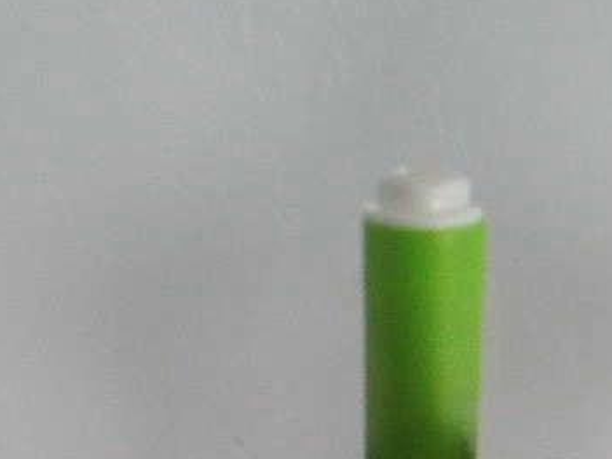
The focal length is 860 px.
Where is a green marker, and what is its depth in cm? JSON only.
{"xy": [424, 229], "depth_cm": 9.4}
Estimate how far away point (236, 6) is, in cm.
20.7
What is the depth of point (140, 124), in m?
0.21
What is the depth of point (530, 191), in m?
0.20
